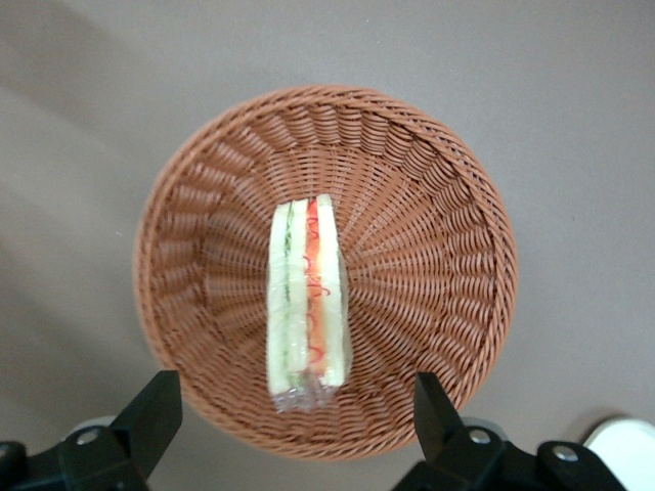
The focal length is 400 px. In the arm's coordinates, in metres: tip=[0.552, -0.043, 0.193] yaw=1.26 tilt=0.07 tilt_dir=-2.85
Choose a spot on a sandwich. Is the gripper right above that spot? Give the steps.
Sandwich: at (307, 304)
Going straight down, the gripper lands at: (316, 319)
Error right in the image ≈ -0.006 m
Error up in the image ≈ 0.009 m
Image right, in the arm's axes = (cos(yaw), sin(yaw)) = (cos(1.26), sin(1.26)) = (0.306, 0.952)
Image up, in the arm's axes = (-sin(yaw), cos(yaw)) = (-0.952, 0.306)
Move = error right * image right + error up * image up = -0.006 * (0.306, 0.952) + 0.009 * (-0.952, 0.306) = (-0.010, -0.003) m
New position = tip + move = (0.552, -0.043) + (-0.010, -0.003) = (0.542, -0.046) m
Length of the move = sqrt((-0.010)^2 + (-0.003)^2) = 0.010 m
Lined up (within 0.02 m)? 0.010 < 0.02, so yes
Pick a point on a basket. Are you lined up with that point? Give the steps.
Basket: at (449, 205)
Going straight down, the gripper lands at: (316, 319)
Error right in the image ≈ 0.102 m
Error up in the image ≈ 0.071 m
Image right, in the arm's axes = (cos(yaw), sin(yaw)) = (cos(1.26), sin(1.26)) = (0.306, 0.952)
Image up, in the arm's axes = (-sin(yaw), cos(yaw)) = (-0.952, 0.306)
Move = error right * image right + error up * image up = 0.102 * (0.306, 0.952) + 0.071 * (-0.952, 0.306) = (-0.036, 0.119) m
New position = tip + move = (0.552, -0.043) + (-0.036, 0.119) = (0.516, 0.076) m
Length of the move = sqrt((-0.036)^2 + 0.119^2) = 0.124 m
Lined up (within 0.02 m)? 0.124 >= 0.02, so no
